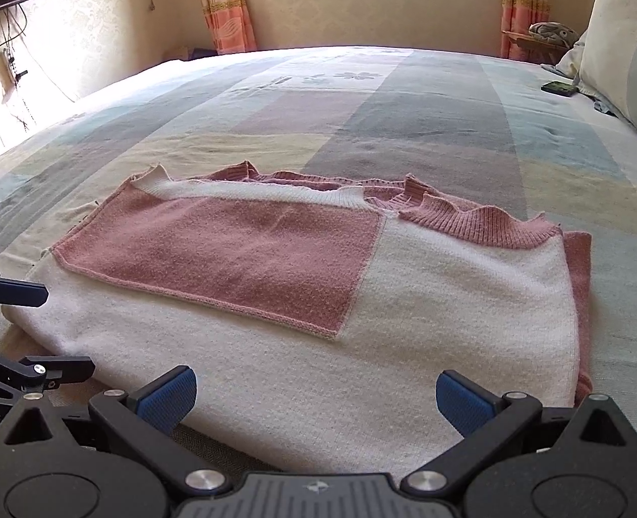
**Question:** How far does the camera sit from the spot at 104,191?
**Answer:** Around 44.7 centimeters.

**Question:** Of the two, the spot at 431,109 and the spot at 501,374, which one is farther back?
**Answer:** The spot at 431,109.

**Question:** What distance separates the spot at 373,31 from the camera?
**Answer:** The camera is 210.2 centimeters from the spot at 373,31.

